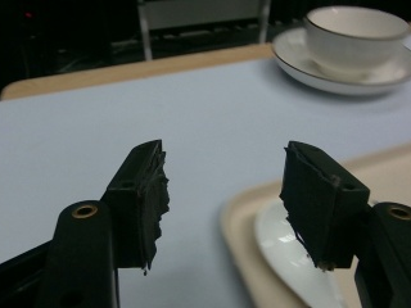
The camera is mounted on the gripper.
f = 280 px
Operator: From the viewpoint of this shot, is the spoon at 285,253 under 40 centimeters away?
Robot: yes
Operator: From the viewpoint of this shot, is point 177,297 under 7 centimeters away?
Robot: no
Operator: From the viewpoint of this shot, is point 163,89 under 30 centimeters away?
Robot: no
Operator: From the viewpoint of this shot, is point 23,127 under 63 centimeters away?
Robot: yes
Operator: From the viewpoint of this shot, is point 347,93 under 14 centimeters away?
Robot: no
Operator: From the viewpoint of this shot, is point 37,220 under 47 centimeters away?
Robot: yes
